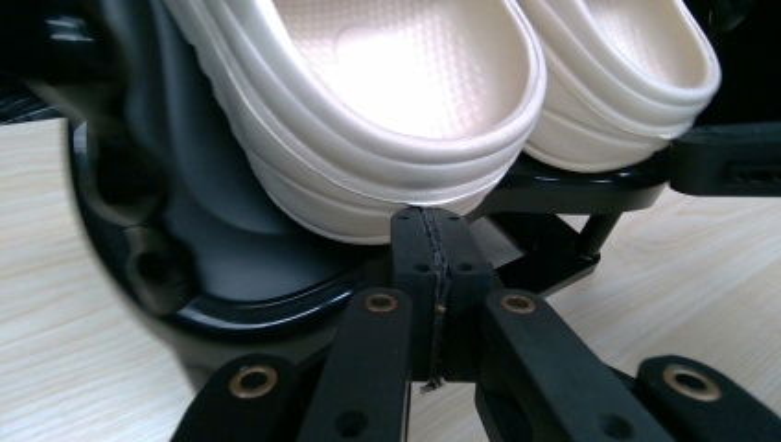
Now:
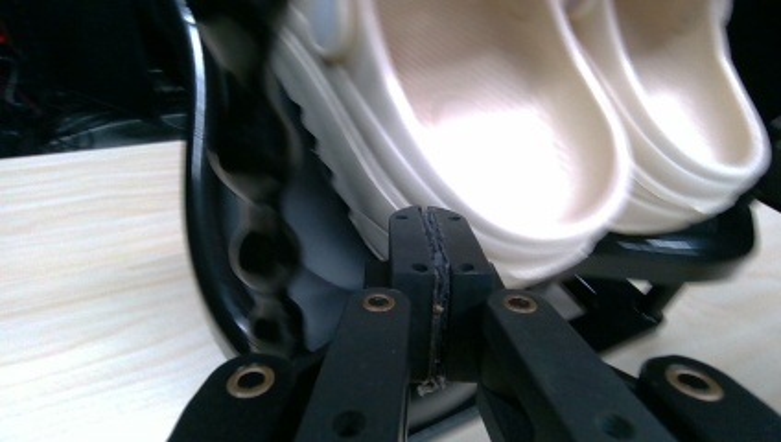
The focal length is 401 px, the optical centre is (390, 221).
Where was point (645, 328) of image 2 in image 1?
[583, 268]
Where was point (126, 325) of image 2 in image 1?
[52, 300]
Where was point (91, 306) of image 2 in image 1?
[11, 284]
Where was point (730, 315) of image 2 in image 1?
[662, 251]
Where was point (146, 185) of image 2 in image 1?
hidden
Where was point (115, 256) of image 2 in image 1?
[38, 233]
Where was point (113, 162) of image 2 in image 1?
[34, 136]
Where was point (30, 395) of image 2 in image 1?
out of view
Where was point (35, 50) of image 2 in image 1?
out of view
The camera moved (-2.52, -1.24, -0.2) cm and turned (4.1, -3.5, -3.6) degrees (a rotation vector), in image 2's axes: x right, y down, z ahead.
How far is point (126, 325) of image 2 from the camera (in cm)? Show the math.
Same point in image 1: (52, 300)
Lens distortion: small
Without the rotation = (52, 300) rotated by (-4.1, 3.5, 3.6) degrees = (83, 306)
Disparity in x = 83 - 126 = -43 px
Pixels from centre = 83 - 390 = -307 px
Depth = (focal length * move right - pixels from centre * move ahead) / disparity = (401 * (-2.52) - (-307) * (-0.2)) / (-43) = (-1010.52 - 61.4) / (-43) = -1071.92 / (-43) = 24.9 cm
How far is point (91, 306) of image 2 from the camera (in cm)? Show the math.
Same point in image 1: (11, 284)
Lens distortion: small
Without the rotation = (11, 284) rotated by (-4.1, 3.5, 3.6) degrees = (47, 287)
Disparity in x = 47 - 91 = -44 px
Pixels from centre = 47 - 390 = -343 px
Depth = (focal length * move right - pixels from centre * move ahead) / disparity = (401 * (-2.52) - (-343) * (-0.2)) / (-44) = (-1010.52 - 68.6) / (-44) = -1079.12 / (-44) = 24.5 cm
